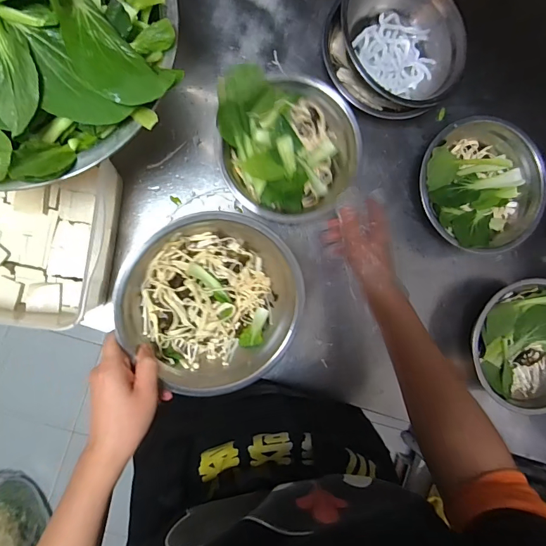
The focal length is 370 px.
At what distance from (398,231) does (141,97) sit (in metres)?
0.420

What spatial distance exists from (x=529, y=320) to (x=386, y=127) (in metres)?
0.368

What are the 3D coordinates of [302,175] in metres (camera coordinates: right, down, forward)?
(0.042, -0.137, 0.530)

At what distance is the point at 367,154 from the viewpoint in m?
0.574

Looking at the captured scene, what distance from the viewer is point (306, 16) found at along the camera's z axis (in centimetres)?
55.9

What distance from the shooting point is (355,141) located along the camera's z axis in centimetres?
51.5

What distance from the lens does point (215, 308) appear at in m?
0.425

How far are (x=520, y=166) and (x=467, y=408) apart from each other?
38.9 cm

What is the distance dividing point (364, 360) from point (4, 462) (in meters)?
1.330

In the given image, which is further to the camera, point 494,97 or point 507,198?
point 494,97

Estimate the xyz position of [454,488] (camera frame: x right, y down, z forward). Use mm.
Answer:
(173, 206, 358)

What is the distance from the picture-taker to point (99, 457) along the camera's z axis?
1.084 feet

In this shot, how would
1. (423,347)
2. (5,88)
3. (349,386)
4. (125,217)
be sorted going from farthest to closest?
(349,386) → (125,217) → (423,347) → (5,88)

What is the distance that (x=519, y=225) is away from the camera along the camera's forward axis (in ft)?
1.832

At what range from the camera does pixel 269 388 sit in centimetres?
50.3

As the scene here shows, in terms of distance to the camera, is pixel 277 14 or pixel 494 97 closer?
pixel 277 14

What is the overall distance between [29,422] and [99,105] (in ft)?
4.500

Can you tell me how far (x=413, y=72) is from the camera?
55.2 cm

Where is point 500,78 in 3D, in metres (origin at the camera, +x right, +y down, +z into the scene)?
(0.419, -0.358, 0.690)

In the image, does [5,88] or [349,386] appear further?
[349,386]

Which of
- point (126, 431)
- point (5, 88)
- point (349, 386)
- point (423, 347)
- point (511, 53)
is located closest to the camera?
point (5, 88)

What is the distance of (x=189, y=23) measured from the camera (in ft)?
1.875

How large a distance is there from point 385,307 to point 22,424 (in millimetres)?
1397
